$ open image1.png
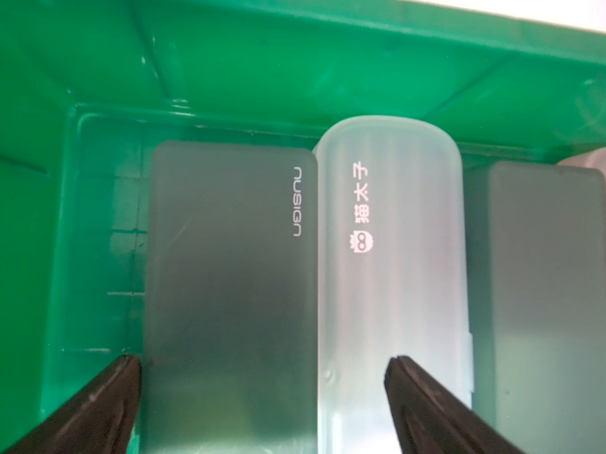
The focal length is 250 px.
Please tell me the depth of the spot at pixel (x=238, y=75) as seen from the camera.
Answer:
0.103 m.
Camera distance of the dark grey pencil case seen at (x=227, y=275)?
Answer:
0.097 m.
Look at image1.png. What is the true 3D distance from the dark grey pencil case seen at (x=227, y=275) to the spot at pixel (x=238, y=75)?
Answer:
0.077 m.
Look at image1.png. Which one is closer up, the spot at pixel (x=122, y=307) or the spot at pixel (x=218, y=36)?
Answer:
The spot at pixel (x=218, y=36).
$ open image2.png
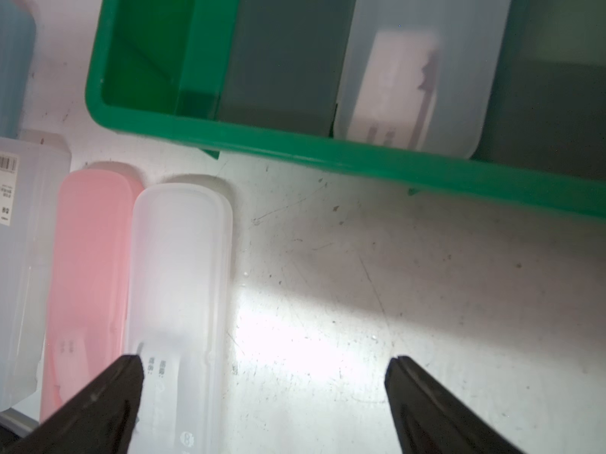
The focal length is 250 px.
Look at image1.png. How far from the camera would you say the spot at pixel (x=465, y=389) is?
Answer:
0.125 m.
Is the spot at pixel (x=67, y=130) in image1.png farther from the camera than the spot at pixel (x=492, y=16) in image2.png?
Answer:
No.
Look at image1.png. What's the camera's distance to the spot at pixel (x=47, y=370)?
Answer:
0.099 m.
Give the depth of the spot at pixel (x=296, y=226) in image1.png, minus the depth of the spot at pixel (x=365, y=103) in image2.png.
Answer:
-0.044 m.
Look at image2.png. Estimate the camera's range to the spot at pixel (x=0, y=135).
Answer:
0.204 m.
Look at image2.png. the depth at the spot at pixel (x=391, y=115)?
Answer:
0.148 m.
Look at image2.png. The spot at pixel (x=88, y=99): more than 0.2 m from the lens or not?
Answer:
No.
